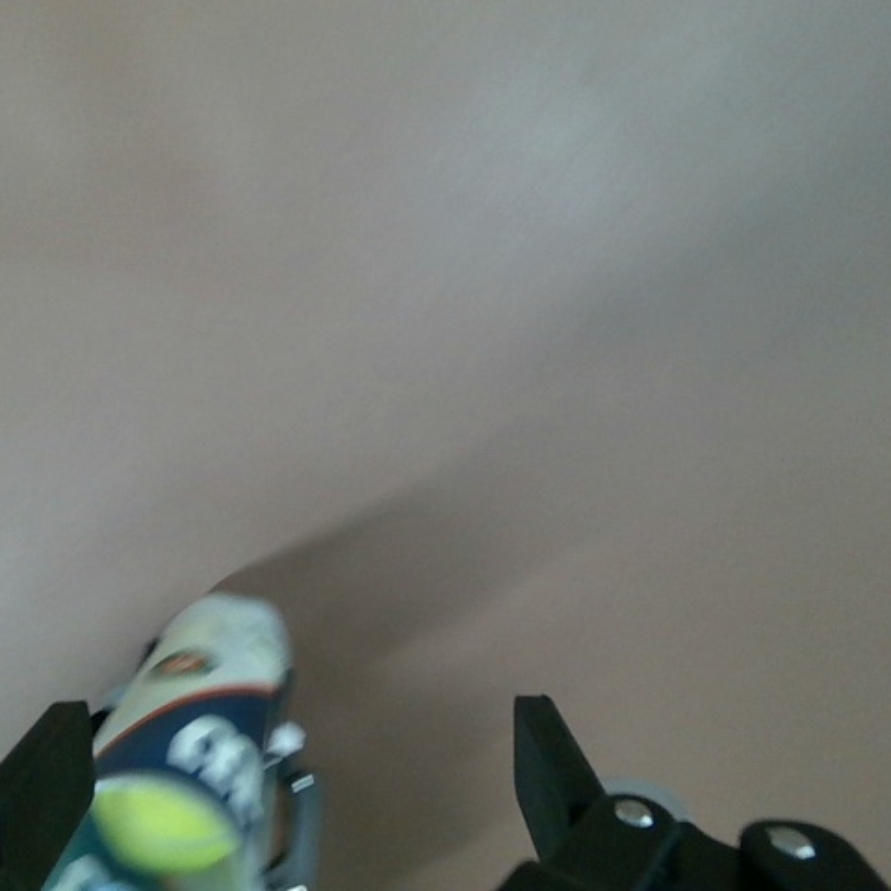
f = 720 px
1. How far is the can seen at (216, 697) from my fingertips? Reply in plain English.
138 mm, roughly.
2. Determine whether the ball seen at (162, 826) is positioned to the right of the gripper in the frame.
no
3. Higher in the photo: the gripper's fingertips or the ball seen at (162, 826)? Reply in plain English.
In the photo, the gripper's fingertips appear higher than the ball seen at (162, 826).
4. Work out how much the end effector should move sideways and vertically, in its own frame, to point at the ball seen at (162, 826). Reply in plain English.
Go 49 mm to the left and 69 mm down.
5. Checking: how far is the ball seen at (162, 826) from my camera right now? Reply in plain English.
It's 228 mm away.
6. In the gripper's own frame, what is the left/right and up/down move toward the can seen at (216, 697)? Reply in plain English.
The alignment correction needed for the can seen at (216, 697) in the tool frame is 42 mm to the left and 54 mm down.
